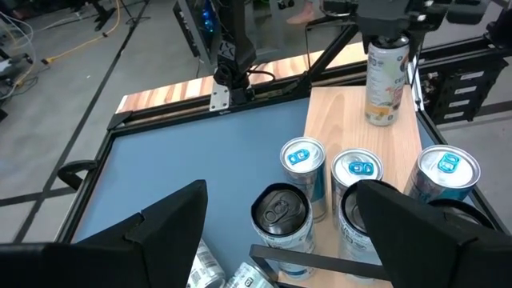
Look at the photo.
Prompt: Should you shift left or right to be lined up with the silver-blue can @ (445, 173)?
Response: right

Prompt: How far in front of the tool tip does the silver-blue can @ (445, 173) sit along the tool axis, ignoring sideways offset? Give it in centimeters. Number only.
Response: 12.8

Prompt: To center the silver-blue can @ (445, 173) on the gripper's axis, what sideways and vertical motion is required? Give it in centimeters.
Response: 17.0 right / 5.5 down

